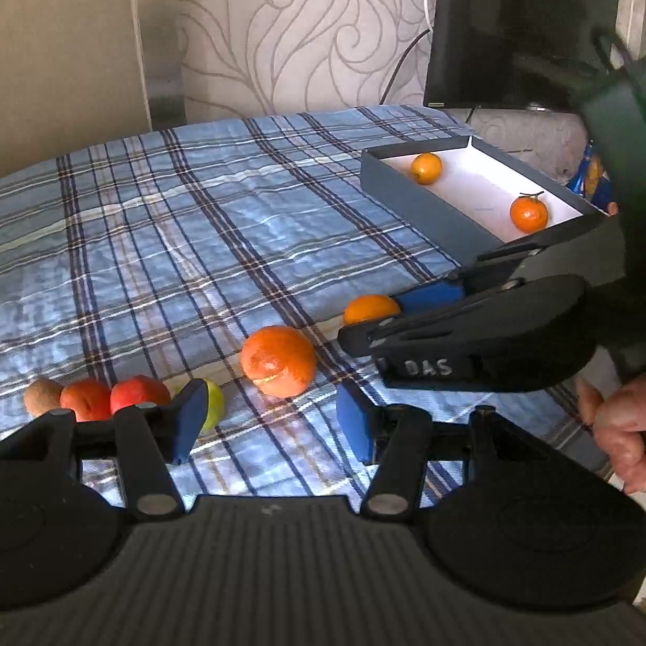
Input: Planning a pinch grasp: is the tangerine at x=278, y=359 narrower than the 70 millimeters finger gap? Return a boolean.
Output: True
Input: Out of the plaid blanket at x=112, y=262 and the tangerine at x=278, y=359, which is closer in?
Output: The closer one is the tangerine.
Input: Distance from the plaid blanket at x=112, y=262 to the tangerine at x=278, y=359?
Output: ~177 millimeters
